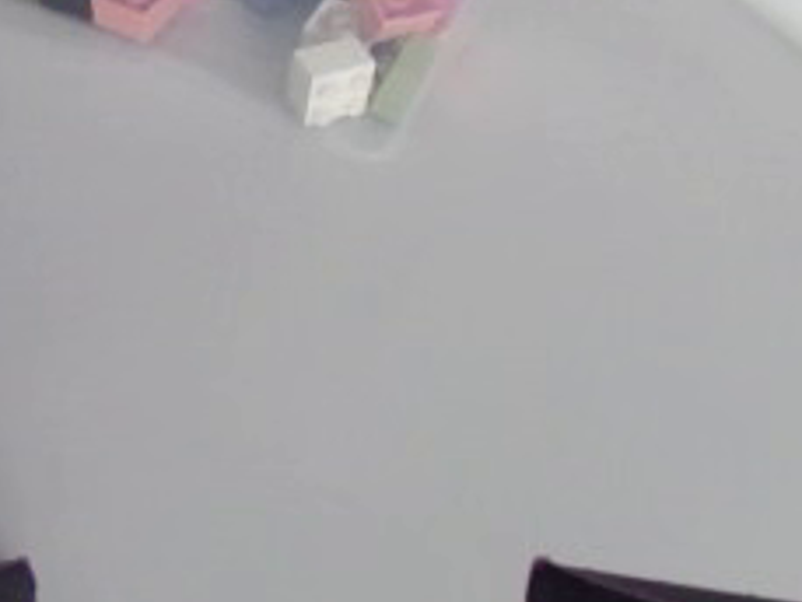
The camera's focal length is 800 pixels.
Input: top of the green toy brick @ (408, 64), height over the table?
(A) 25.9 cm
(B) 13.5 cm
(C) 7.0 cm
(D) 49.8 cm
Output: (C) 7.0 cm
